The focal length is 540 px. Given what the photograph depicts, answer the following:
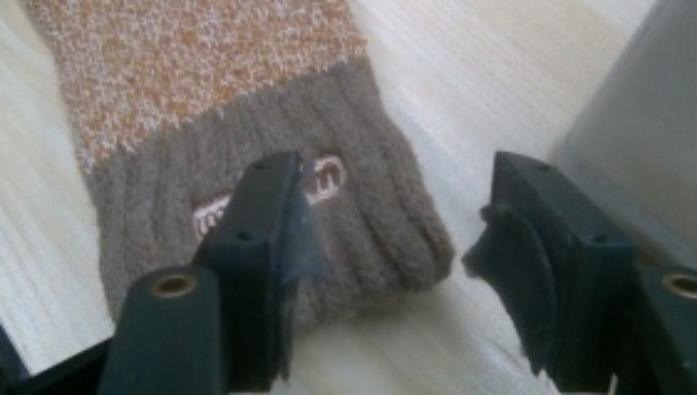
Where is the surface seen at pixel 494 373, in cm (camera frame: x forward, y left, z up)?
(13.5, -3.6, -4.3)

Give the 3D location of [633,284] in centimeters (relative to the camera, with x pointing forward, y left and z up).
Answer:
(7.0, -3.7, -1.1)

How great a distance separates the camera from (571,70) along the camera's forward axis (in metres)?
0.159

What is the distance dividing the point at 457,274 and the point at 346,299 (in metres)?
0.035

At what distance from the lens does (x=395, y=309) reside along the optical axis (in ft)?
0.464

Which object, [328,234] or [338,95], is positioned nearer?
[328,234]

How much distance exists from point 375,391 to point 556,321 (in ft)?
0.232

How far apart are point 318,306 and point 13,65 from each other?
0.438 ft

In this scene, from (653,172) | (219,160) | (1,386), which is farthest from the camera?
(219,160)

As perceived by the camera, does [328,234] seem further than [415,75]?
No

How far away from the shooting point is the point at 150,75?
16.1cm

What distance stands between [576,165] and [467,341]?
0.167 ft

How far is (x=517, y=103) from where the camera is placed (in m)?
0.157

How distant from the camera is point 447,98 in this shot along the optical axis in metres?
0.159

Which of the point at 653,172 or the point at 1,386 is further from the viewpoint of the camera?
the point at 653,172

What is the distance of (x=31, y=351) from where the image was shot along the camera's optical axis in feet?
0.476

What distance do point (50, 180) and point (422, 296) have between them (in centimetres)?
11.4

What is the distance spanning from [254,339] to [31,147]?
128mm

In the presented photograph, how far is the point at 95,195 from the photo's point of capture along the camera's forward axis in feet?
0.489

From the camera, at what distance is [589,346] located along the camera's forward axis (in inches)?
2.93

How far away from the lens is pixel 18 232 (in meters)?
0.156

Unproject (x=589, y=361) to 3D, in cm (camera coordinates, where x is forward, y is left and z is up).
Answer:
(7.5, -3.3, -2.2)

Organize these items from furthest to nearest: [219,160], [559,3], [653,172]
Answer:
1. [559,3]
2. [219,160]
3. [653,172]
